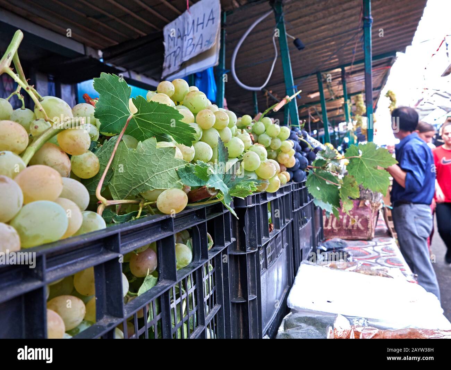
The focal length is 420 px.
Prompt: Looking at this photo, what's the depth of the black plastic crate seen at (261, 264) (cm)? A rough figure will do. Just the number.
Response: 87

